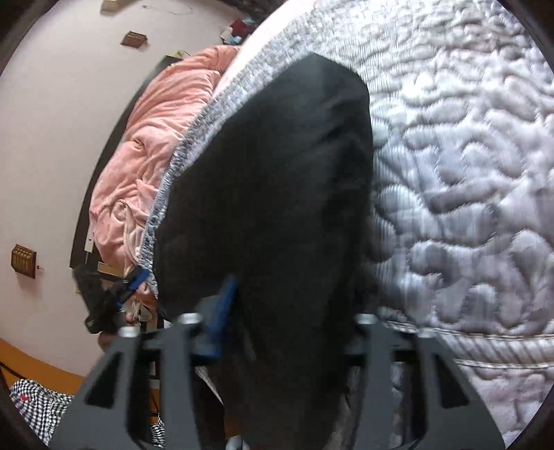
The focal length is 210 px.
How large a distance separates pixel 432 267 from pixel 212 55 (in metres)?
1.546

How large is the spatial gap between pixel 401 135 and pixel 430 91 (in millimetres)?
40

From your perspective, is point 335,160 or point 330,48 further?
point 330,48

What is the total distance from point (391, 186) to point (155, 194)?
0.808 metres

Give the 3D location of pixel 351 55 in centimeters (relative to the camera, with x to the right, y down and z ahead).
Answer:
(7.2, -16.6, 14.8)

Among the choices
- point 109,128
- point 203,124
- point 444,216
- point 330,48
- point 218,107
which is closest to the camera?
point 444,216

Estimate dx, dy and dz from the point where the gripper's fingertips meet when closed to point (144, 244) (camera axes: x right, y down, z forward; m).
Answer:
(-0.479, 0.027, 0.530)

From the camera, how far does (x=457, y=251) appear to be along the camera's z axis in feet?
0.225

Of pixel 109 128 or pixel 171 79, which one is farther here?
pixel 109 128

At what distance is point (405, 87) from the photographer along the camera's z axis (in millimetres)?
100

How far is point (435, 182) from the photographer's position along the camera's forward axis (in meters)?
0.081

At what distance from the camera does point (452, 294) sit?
0.067 m

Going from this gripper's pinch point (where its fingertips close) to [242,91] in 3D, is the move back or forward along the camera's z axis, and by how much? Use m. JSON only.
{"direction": "forward", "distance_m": 0.290}

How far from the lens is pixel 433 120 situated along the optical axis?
0.275ft

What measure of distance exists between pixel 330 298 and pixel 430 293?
0.049 m

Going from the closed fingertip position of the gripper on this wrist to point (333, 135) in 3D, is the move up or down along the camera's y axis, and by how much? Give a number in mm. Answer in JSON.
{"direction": "up", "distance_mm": 79}

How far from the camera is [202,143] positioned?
1.828 feet

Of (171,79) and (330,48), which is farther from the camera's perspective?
(171,79)

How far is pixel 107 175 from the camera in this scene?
0.695m

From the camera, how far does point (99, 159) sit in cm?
106.1

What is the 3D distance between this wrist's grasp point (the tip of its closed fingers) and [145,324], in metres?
1.190

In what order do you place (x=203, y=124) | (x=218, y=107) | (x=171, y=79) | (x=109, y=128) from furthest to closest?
1. (x=109, y=128)
2. (x=171, y=79)
3. (x=203, y=124)
4. (x=218, y=107)

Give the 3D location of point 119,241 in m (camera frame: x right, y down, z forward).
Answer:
(-0.598, 0.056, 0.645)

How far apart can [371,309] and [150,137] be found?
0.975m

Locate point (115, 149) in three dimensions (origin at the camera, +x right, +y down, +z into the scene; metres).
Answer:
(-1.170, -0.565, 1.142)

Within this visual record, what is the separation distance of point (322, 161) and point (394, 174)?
4.5cm

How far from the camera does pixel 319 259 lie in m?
0.090
